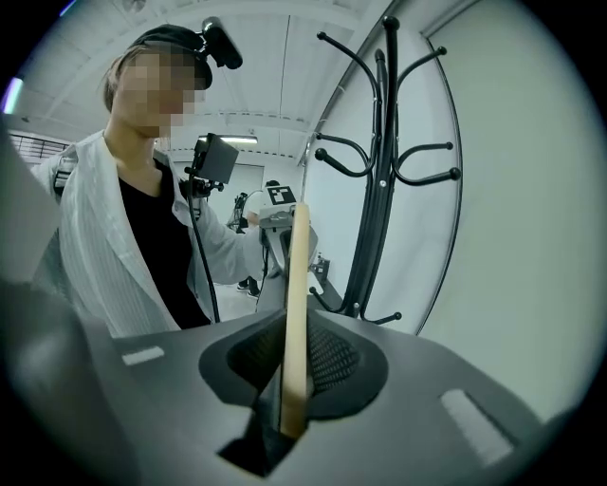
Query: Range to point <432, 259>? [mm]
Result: 384 millimeters, roughly.
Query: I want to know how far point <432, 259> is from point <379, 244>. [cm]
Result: Estimated: 31.5 centimeters.
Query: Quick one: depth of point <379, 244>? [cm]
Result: That's 26.1 centimeters.
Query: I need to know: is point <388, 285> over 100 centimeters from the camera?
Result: no
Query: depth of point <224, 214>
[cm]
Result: About 381.6 centimeters from the camera.
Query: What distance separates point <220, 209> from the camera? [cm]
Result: Approximately 379.2 centimeters.
